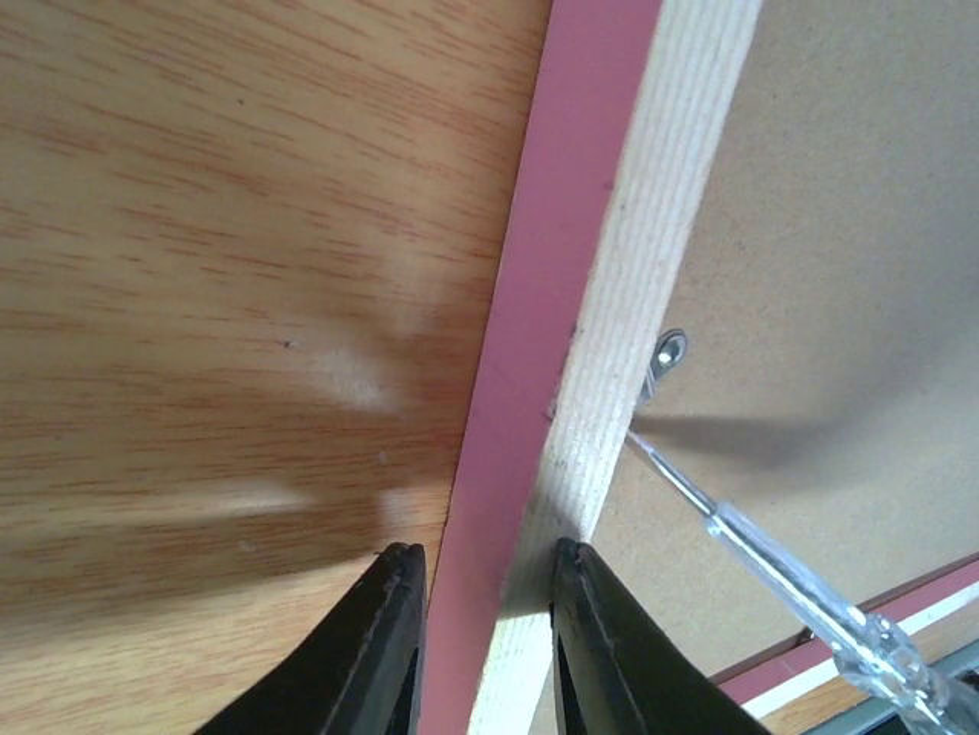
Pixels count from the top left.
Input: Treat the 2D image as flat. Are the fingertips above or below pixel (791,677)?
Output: above
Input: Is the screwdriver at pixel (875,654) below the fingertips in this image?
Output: yes
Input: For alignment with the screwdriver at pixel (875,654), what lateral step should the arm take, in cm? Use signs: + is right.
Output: 6.7
